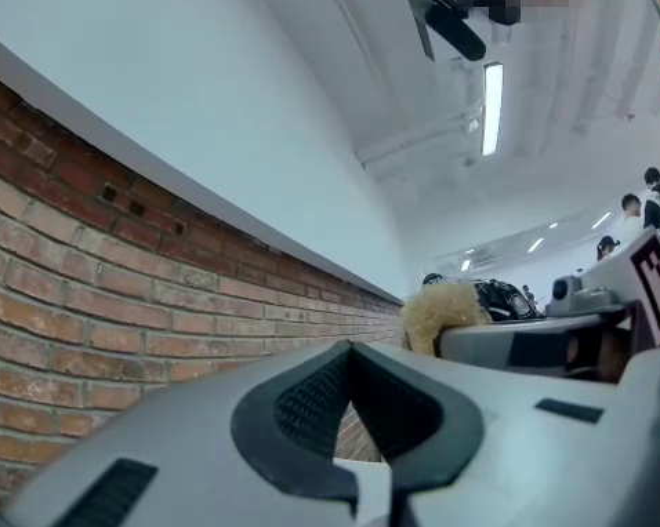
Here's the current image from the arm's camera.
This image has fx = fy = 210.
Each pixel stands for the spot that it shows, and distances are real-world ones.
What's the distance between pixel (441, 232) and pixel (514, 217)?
~1.27 metres

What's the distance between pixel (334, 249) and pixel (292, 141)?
~0.54 metres

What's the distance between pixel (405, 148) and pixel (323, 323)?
~1.93 metres

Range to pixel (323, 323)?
~1.02 metres

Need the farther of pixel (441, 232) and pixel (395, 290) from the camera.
pixel (441, 232)

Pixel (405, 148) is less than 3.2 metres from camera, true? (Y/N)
Y

